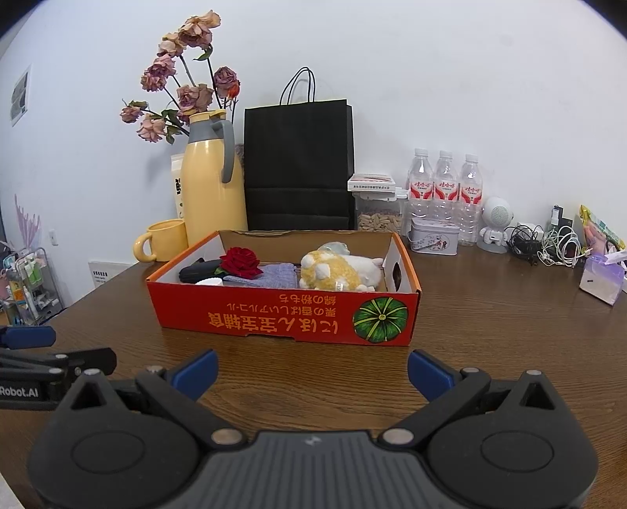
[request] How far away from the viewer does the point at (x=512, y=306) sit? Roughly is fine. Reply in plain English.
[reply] The point at (x=512, y=306) has a depth from the camera of 39cm.
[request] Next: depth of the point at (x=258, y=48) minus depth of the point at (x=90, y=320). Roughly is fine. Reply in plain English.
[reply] With the point at (x=90, y=320) set to zero depth, the point at (x=258, y=48) sits at 22cm.
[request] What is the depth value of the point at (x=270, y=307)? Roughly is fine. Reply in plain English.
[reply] The point at (x=270, y=307) lies at roughly 31cm from the camera.
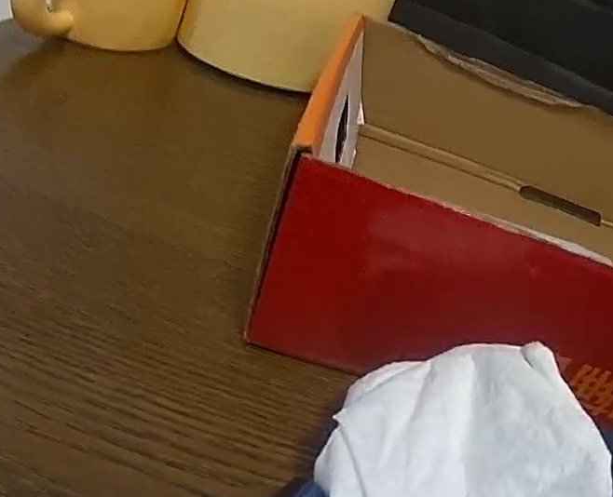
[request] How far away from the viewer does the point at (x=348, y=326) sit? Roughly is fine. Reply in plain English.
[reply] The point at (x=348, y=326) has a depth from the camera of 22cm.
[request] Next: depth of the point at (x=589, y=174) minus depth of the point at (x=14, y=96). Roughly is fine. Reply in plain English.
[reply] With the point at (x=14, y=96) set to zero depth, the point at (x=589, y=174) sits at 7cm.
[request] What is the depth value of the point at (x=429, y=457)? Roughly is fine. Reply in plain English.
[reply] The point at (x=429, y=457) lies at roughly 14cm from the camera.
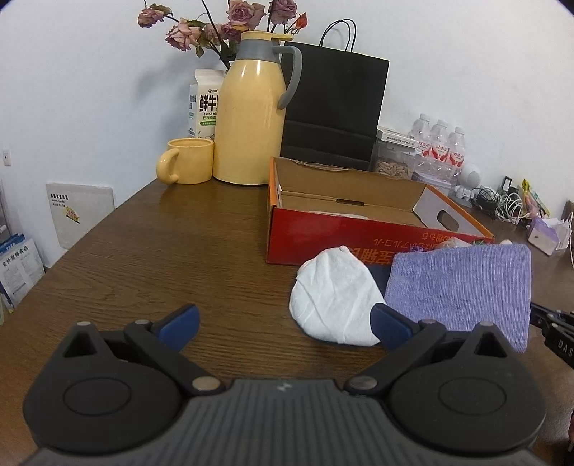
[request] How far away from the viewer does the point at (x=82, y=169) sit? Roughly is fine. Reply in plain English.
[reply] The point at (x=82, y=169) has a depth from the camera of 78cm.
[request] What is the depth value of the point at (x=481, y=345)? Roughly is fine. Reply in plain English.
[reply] The point at (x=481, y=345) lies at roughly 7cm from the camera.
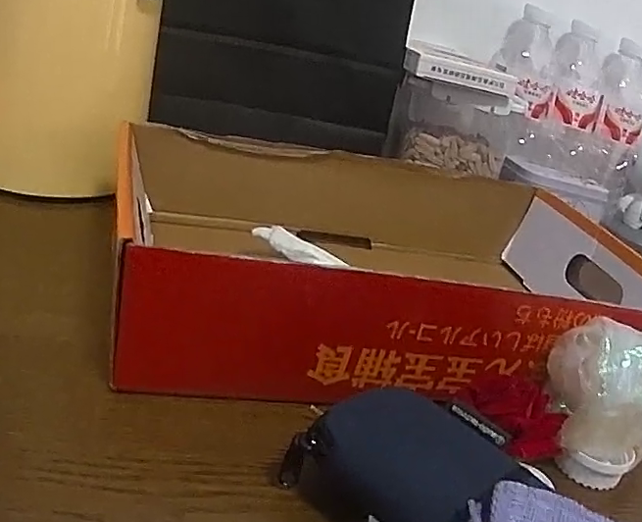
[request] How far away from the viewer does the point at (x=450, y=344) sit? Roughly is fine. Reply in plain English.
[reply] The point at (x=450, y=344) has a depth from the camera of 34cm.
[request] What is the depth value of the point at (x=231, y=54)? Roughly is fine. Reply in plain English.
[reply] The point at (x=231, y=54) lies at roughly 65cm from the camera.
